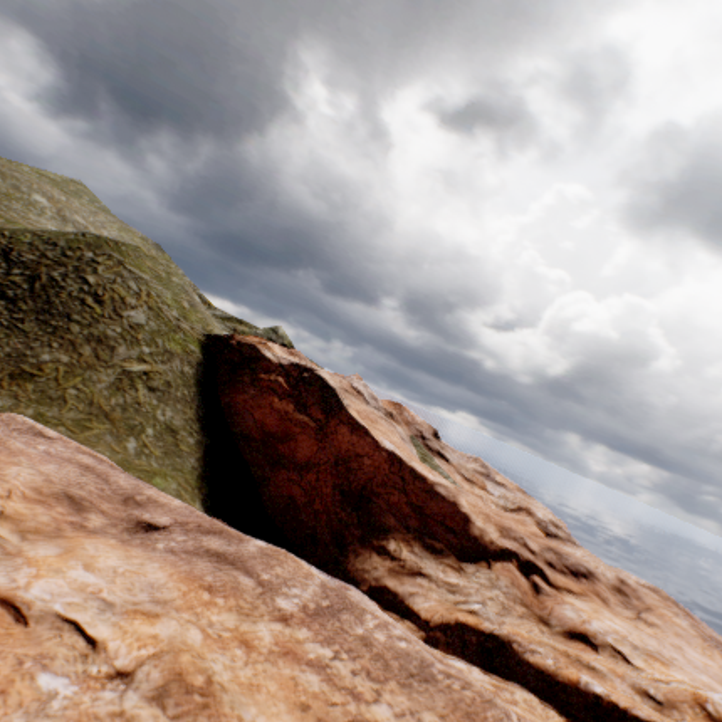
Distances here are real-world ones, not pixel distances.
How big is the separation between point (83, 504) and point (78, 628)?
623 centimetres

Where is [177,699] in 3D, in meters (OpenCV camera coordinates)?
(-4.59, 8.50, 12.51)

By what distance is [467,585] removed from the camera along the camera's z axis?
3048 cm

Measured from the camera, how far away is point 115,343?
32.3 m

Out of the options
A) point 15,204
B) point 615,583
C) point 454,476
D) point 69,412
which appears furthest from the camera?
point 15,204

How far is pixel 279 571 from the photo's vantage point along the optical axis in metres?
18.9

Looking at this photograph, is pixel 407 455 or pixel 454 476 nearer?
pixel 407 455

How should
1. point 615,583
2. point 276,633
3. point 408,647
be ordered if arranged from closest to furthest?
point 276,633
point 408,647
point 615,583

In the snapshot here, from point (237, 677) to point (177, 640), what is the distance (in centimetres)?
201

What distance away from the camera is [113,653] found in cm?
1323

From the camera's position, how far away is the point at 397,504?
33209 mm

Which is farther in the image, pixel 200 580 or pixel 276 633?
pixel 200 580

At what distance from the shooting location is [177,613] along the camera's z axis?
1536 centimetres

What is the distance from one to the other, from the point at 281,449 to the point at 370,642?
18827 millimetres

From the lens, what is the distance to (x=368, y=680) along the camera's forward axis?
49.4 feet

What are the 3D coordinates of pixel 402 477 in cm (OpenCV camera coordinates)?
(258, 756, 3345)

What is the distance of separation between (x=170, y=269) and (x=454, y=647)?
112 ft

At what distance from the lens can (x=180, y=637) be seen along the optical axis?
47.1ft

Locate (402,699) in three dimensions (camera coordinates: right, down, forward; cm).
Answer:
(119, 985, 1470)

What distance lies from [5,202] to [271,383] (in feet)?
130

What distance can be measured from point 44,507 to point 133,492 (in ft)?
12.0

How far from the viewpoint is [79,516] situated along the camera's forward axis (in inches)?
723

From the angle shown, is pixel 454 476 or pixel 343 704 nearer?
pixel 343 704
